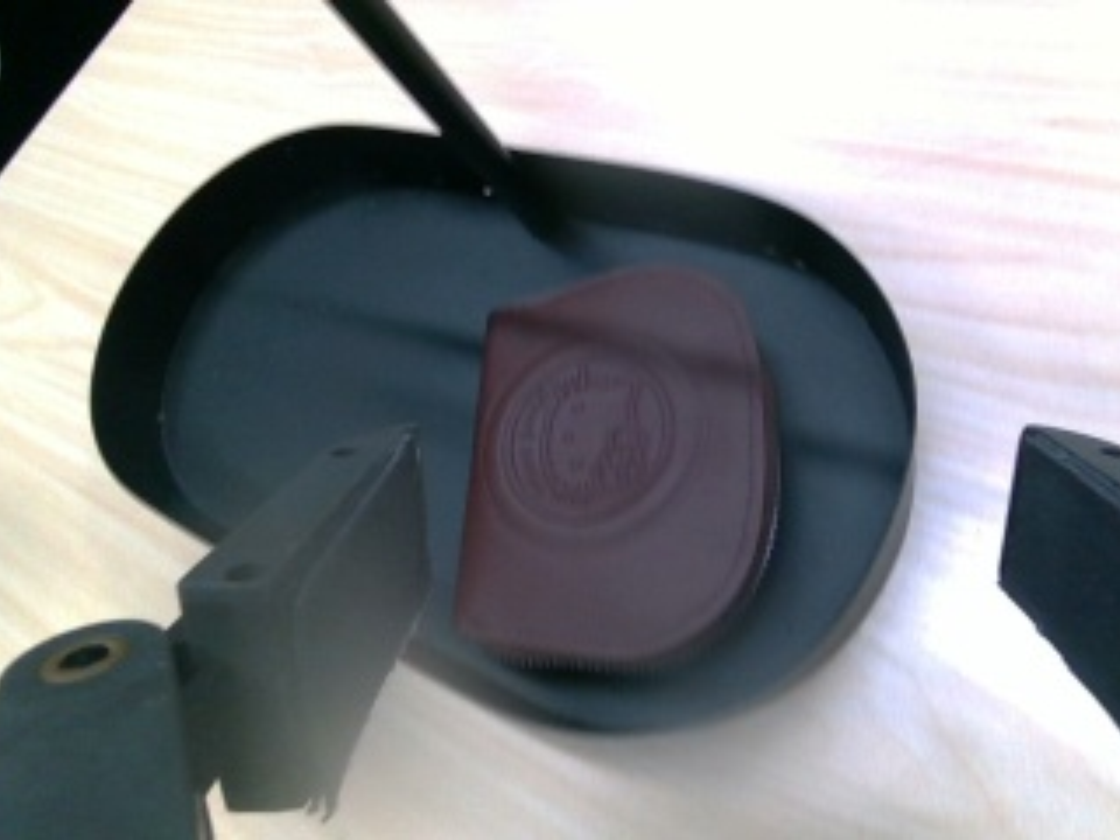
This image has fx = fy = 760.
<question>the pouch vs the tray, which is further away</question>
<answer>tray</answer>
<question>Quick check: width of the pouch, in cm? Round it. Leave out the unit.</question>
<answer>8</answer>
